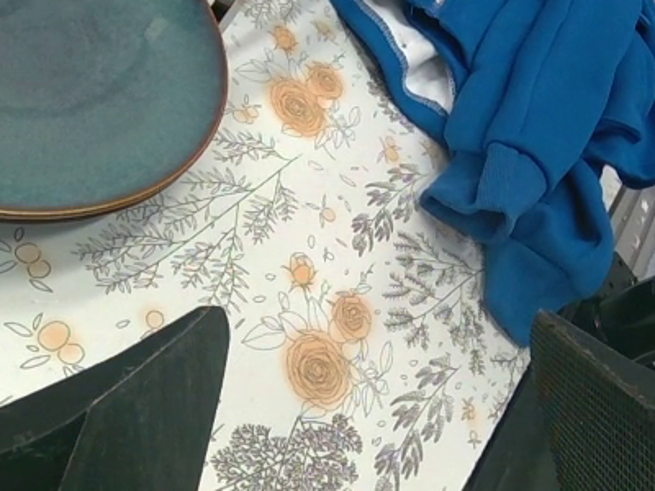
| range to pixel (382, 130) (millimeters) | 457 |
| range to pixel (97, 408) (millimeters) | 90 |
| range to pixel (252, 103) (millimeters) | 390 |
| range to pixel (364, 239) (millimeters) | 395 |
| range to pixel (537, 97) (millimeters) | 458 |
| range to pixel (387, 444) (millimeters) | 339 |
